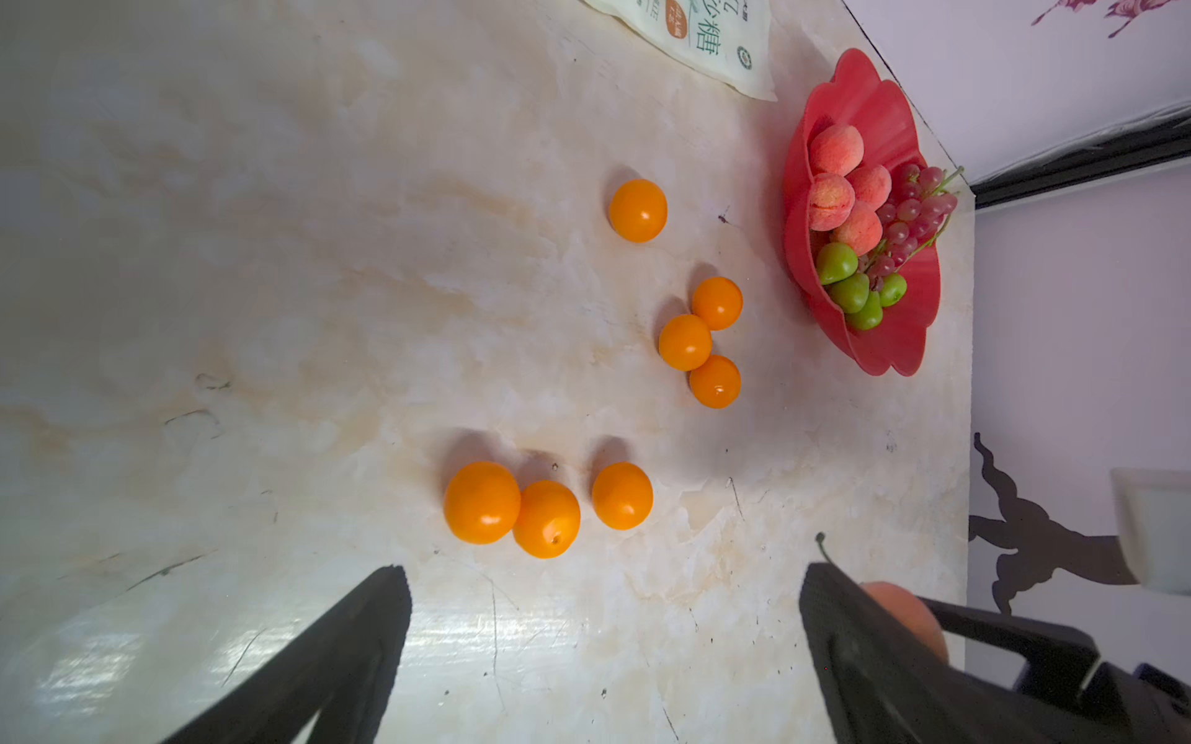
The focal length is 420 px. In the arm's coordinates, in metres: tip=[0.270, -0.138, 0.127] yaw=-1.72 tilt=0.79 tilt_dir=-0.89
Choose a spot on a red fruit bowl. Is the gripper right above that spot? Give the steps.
Red fruit bowl: pixel (866, 101)
Spot straight below the gripper: (470, 506)
Gap right in the picture ≈ 0.336 m
Gap up in the picture ≈ 0.279 m
Picture right, in the arm's axes = (cos(yaw), sin(yaw)) = (cos(-1.72), sin(-1.72)) = (-0.149, -0.989)
Picture up, in the arm's axes = (-sin(yaw), cos(yaw)) = (0.989, -0.149)
Move = gap right × picture right + gap up × picture up = 0.336 × (-0.149, -0.989) + 0.279 × (0.989, -0.149) = (0.226, -0.374) m
Goal = tip + move = (0.270, -0.138) + (0.226, -0.374) = (0.496, -0.512) m
Distance to move = √(0.226² + (-0.374)²) = 0.437 m
Lined up (within 0.02 m)? 0.437 ≥ 0.02, so no
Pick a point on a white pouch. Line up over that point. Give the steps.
White pouch: pixel (713, 35)
Spot straight below the gripper: (470, 506)
Gap right in the picture ≈ 0.170 m
Gap up in the picture ≈ 0.278 m
Picture right, in the arm's axes = (cos(yaw), sin(yaw)) = (cos(-1.72), sin(-1.72)) = (-0.149, -0.989)
Picture up, in the arm's axes = (-sin(yaw), cos(yaw)) = (0.989, -0.149)
Move = gap right × picture right + gap up × picture up = 0.170 × (-0.149, -0.989) + 0.278 × (0.989, -0.149) = (0.250, -0.210) m
Goal = tip + move = (0.270, -0.138) + (0.250, -0.210) = (0.520, -0.348) m
Distance to move = √(0.250² + (-0.210)²) = 0.326 m
Lined up to begin with (within 0.02 m)? 0.326 ≥ 0.02, so no
